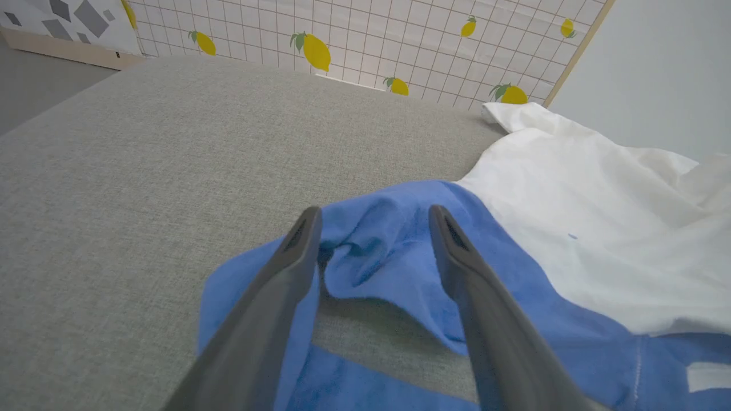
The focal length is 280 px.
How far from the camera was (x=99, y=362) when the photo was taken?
112 millimetres

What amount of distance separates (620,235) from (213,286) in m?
0.27

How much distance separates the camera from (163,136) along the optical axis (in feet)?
0.72

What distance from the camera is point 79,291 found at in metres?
0.13

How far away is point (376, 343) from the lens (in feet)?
0.44

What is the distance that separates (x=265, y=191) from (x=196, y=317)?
86 millimetres

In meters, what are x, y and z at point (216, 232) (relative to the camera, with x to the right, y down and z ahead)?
(-0.088, 0.021, 0.164)

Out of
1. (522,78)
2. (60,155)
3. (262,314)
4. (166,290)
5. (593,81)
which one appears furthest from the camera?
(593,81)

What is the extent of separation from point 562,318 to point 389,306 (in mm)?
95

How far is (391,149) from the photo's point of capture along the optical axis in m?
0.25

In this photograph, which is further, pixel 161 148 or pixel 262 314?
pixel 161 148

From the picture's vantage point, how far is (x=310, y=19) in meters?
0.74

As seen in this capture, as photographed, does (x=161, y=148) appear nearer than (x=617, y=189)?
Yes

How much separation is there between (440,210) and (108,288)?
6.43 inches

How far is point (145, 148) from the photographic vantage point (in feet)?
0.68

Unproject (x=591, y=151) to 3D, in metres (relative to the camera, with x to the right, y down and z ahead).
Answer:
(0.227, -0.045, 0.273)

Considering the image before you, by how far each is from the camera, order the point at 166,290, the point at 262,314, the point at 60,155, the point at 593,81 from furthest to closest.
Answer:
the point at 593,81
the point at 60,155
the point at 166,290
the point at 262,314

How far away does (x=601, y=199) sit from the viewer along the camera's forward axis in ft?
0.75

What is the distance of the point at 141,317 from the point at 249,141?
0.465 feet

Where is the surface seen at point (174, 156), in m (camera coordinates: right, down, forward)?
(-0.141, -0.030, 0.205)

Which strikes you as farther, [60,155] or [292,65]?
[292,65]

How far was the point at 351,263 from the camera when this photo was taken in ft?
0.45

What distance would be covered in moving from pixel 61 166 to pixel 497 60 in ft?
2.87
